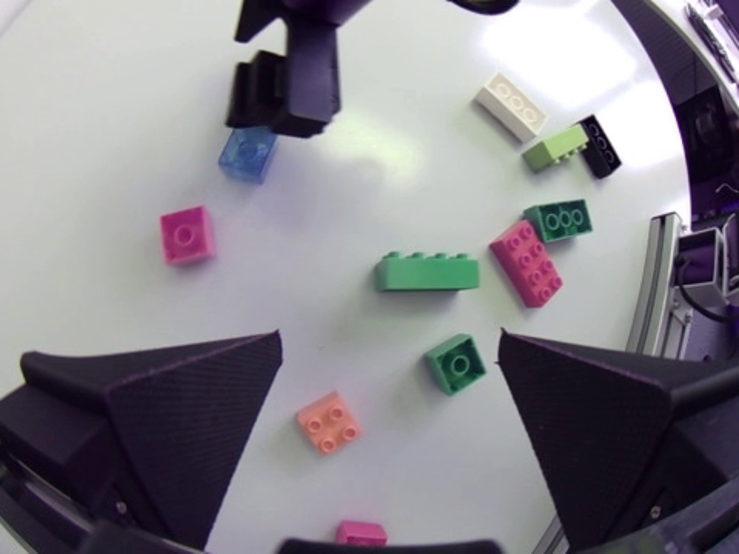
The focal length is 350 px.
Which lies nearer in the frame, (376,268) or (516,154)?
(376,268)

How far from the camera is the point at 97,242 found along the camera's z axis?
20.0cm

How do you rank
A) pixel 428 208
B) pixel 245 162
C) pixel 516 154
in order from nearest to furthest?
pixel 245 162
pixel 428 208
pixel 516 154

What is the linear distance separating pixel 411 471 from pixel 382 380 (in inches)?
3.07

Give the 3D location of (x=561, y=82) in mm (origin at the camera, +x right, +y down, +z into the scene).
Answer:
(213, -214, 302)

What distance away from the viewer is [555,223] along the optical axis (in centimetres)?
25.5

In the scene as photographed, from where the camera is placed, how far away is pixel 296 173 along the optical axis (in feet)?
0.770

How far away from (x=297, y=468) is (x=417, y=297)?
0.150m

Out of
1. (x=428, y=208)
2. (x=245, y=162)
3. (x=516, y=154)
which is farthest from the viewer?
(x=516, y=154)

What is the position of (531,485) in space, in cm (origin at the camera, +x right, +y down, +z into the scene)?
(14.3, 19.4, 25.3)

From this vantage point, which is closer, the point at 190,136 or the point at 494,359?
the point at 190,136

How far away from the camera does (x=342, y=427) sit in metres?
0.209

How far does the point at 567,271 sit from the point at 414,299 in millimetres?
148

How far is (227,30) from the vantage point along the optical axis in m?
0.231

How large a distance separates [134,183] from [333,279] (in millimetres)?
166

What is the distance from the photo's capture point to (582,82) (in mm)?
311

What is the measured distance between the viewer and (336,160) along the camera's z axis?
9.51 inches

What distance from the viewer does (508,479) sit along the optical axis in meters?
0.249

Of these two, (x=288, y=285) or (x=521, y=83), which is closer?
(x=288, y=285)

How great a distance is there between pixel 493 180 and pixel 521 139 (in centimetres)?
5.4

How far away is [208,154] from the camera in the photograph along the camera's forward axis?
22.2 centimetres

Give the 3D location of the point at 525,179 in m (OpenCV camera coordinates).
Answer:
(0.136, -0.084, 0.275)

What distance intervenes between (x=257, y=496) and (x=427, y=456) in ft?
0.423
